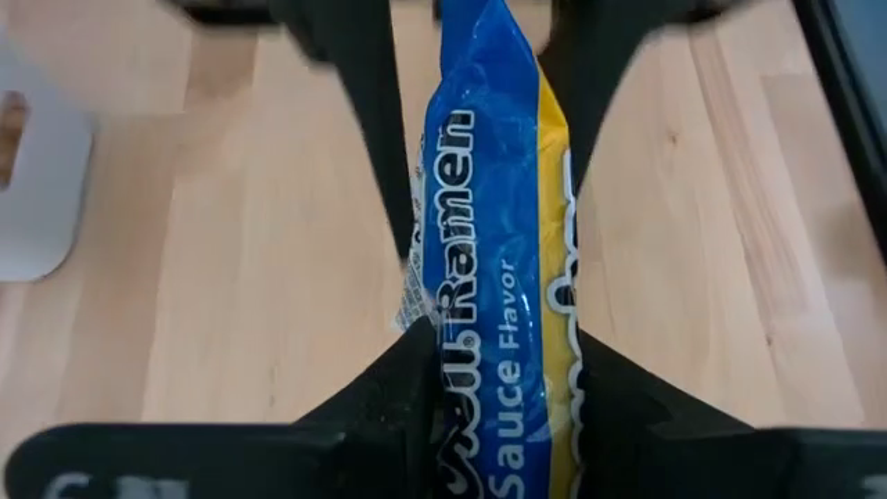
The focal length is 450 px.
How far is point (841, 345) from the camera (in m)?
0.283
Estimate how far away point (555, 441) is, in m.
0.080
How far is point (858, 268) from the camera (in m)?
0.299
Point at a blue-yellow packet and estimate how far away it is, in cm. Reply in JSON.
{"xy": [494, 255], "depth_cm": 8.4}
